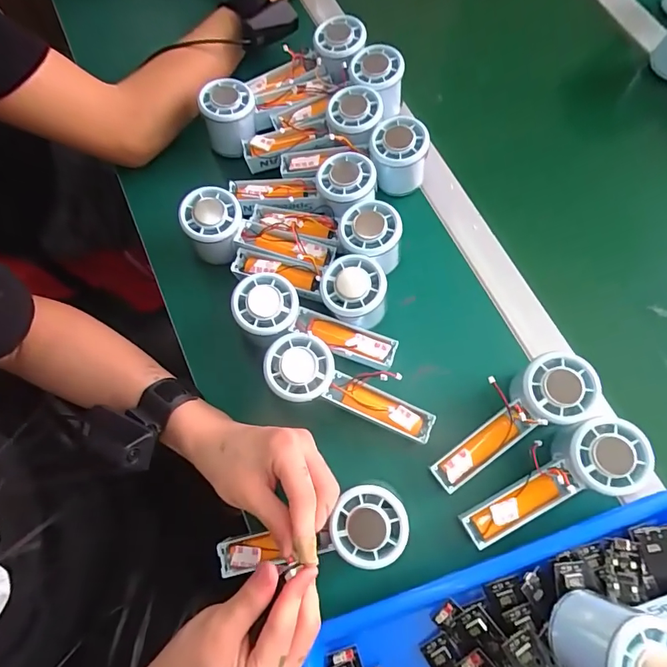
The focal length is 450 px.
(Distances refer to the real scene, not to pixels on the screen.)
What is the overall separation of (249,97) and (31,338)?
0.32 metres

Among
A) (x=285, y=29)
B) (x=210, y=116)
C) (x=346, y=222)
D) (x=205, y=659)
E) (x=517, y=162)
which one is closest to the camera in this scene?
(x=205, y=659)

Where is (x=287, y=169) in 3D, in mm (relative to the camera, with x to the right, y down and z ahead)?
(-49, -176, 482)

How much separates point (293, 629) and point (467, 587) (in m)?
0.14

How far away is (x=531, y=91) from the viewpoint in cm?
130.8

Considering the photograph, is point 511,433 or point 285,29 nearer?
point 511,433

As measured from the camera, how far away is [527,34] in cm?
111.8

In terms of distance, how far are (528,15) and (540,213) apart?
66.8 cm

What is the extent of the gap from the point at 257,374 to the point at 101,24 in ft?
1.91

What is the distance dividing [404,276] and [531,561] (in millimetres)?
305

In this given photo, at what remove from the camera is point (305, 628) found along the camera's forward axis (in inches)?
12.12

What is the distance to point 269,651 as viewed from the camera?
11.40 inches

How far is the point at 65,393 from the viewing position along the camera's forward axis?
41.5cm

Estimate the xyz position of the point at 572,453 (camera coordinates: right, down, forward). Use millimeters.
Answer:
(185, 93, 350)

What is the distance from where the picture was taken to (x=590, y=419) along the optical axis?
0.35m

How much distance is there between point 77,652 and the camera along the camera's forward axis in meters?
0.37

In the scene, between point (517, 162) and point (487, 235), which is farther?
point (517, 162)

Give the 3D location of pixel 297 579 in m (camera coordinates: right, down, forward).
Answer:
(-0.024, 0.166, 0.305)

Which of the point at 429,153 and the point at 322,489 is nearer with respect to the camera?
the point at 322,489

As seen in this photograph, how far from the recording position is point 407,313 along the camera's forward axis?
0.52 metres

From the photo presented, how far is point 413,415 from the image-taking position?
386 millimetres

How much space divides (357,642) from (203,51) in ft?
1.92

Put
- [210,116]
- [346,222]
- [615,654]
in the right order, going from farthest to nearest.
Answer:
1. [210,116]
2. [346,222]
3. [615,654]
